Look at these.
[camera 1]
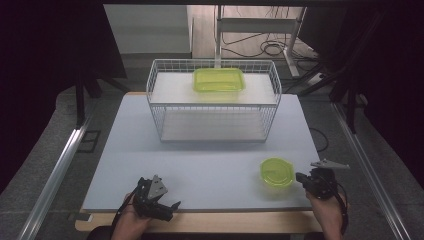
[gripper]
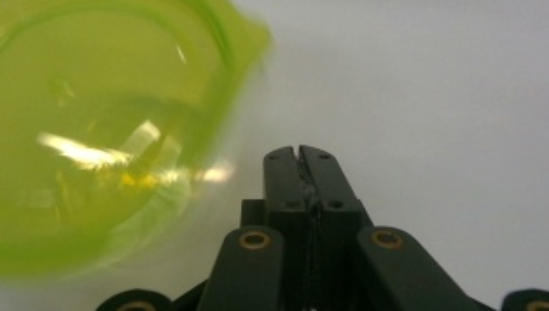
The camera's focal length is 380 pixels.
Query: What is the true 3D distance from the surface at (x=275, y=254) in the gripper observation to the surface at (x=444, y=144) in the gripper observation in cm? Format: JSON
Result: {"answer_cm": 11.7}
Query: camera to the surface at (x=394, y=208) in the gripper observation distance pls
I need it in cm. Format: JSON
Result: {"answer_cm": 14.9}
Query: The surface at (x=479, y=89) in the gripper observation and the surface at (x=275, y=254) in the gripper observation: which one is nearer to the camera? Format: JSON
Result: {"answer": "surface at (x=275, y=254) in the gripper observation"}
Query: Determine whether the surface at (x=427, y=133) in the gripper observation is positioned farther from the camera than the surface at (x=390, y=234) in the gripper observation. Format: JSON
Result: {"answer": true}
